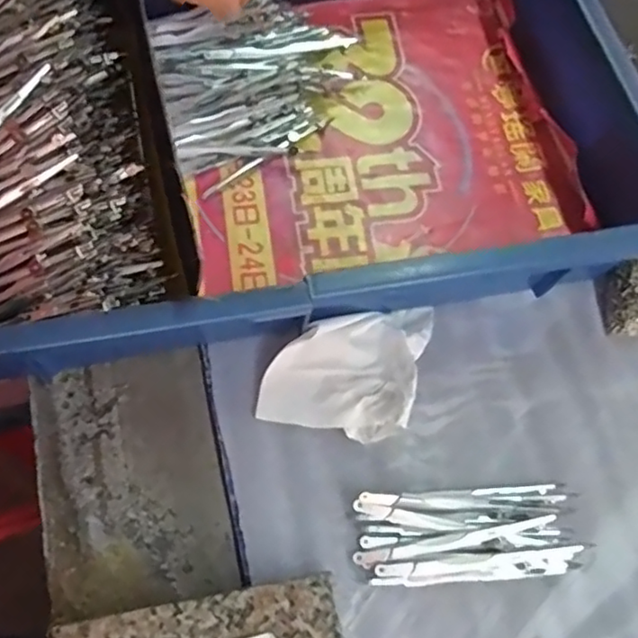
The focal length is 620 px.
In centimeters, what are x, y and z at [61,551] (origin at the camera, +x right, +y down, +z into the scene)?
(-13.7, 12.4, 31.3)

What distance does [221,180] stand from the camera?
0.403 meters

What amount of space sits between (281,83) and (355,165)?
0.073 metres

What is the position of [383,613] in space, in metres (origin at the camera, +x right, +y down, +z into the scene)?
(0.032, 0.152, 0.320)

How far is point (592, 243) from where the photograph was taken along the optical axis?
13.22 inches

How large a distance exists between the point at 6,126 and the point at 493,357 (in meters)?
0.307

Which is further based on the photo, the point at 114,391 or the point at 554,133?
the point at 554,133

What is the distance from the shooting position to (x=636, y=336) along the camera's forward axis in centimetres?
39.6

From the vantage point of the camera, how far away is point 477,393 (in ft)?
1.230

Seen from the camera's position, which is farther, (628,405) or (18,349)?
(628,405)

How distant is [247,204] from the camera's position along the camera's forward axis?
40.1 centimetres

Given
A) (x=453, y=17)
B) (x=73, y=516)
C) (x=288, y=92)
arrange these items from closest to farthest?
(x=73, y=516) → (x=288, y=92) → (x=453, y=17)

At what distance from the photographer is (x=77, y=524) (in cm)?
31.8

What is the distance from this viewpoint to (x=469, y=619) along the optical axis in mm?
325

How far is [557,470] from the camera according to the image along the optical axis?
36.0 cm

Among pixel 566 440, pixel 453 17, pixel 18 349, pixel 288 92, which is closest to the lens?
pixel 18 349

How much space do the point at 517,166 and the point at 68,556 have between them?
14.62 inches

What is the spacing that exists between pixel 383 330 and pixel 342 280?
0.070 m

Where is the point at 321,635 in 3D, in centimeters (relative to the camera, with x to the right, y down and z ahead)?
(0.0, 14.8, 28.5)

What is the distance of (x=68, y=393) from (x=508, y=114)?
13.87 inches

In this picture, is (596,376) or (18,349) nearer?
(18,349)

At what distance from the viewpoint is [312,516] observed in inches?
13.03

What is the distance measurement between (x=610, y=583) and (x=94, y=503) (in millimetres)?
278
